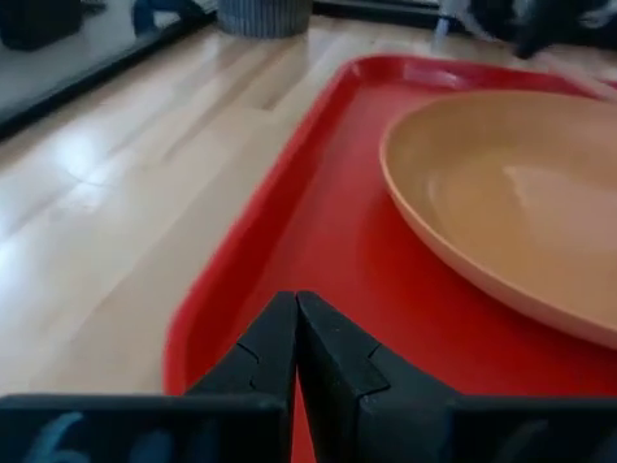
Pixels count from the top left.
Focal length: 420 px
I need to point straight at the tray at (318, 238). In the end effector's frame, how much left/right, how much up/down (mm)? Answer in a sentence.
The sideways and vertical offset from the gripper's axis to the tray at (318, 238) is 24 mm right and 31 mm down.
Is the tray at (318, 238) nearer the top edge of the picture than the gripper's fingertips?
Yes.
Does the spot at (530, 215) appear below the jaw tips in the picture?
No.
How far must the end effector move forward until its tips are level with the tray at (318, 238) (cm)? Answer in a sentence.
Depth-wise, along the approach, the tray at (318, 238) lies in front of the fingers by 14 cm.
